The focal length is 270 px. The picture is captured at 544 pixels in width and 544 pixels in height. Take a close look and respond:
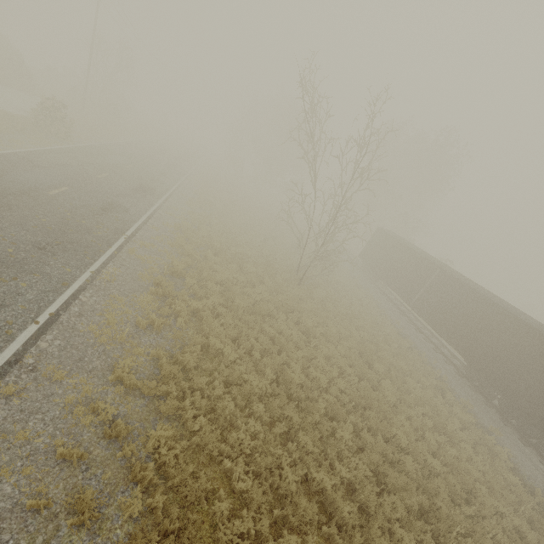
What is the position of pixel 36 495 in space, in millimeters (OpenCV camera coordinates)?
(-3848, 3667, 4453)

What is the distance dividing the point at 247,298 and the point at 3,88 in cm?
3366

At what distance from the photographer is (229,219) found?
933 inches

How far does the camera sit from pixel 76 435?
212 inches

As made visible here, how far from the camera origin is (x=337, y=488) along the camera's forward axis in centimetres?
718

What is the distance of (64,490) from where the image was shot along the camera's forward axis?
4656 millimetres

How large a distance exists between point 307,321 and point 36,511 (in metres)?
10.8

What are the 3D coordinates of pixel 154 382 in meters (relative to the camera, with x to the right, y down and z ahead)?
(-2.83, 2.67, 6.54)

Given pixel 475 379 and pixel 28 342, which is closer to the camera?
pixel 28 342

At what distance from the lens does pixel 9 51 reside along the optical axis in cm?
3062

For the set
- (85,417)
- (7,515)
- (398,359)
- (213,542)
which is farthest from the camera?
(398,359)

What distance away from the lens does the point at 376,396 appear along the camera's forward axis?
1116 centimetres

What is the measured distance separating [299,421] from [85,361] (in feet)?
19.6

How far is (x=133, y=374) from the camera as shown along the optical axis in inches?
279

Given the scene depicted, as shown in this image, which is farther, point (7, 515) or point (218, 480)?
point (218, 480)

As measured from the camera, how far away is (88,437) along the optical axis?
17.9 feet

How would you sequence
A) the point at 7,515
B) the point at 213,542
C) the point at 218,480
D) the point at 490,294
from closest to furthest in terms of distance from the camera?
the point at 7,515, the point at 213,542, the point at 218,480, the point at 490,294

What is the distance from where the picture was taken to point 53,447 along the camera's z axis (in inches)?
200

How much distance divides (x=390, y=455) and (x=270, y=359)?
192 inches

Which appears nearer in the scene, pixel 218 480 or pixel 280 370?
pixel 218 480

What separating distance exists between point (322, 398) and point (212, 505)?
5.44m
